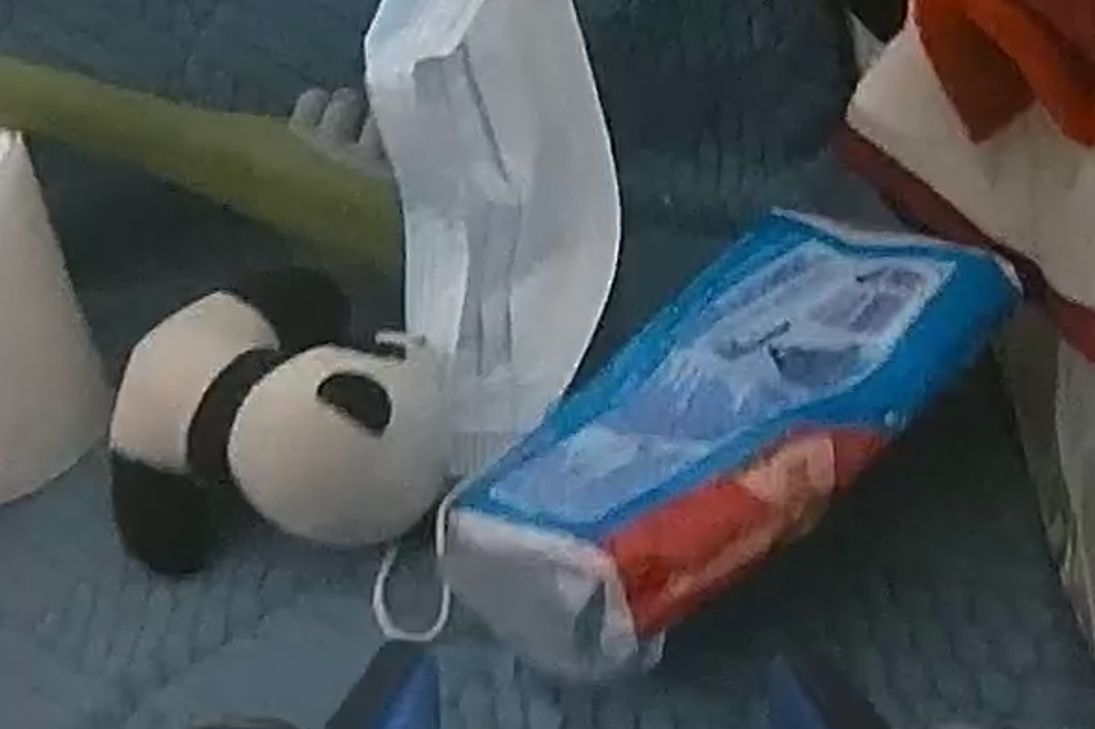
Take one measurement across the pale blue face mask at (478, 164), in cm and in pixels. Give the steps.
Physical size ≈ 7.0 cm
Endpoints: (390, 166), (613, 163)
Size in the image = √((613 − 390)² + (166 − 163)²) = 223 px
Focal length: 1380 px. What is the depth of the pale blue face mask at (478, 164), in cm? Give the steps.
Distance from the camera = focal length × physical size / size in the image = 1380 × 7.0 / 223 = 43.3 cm
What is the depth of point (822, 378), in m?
0.342
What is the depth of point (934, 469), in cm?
37.9
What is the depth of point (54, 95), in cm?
42.8
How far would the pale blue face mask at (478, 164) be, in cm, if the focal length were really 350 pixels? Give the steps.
Distance from the camera = focal length × physical size / size in the image = 350 × 7.0 / 223 = 11.0 cm
